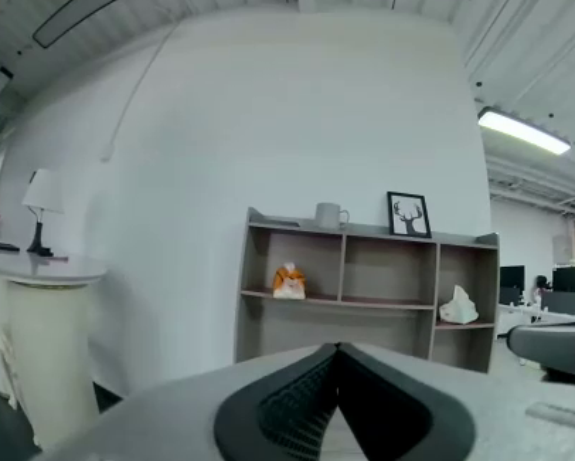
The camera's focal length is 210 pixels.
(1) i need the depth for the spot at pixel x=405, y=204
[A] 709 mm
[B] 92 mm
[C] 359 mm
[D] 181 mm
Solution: [A]
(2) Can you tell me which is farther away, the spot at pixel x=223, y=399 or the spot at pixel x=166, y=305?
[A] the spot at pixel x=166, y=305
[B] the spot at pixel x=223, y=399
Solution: [A]
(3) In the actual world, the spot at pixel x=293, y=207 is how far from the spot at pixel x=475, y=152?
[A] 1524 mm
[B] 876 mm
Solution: [B]
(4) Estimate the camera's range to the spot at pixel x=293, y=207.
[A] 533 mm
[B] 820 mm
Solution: [B]
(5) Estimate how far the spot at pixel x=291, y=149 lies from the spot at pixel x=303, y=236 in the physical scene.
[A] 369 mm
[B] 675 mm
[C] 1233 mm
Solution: [A]
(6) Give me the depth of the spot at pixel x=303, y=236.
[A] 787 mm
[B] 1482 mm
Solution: [A]
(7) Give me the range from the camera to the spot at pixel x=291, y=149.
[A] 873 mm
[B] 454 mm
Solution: [A]
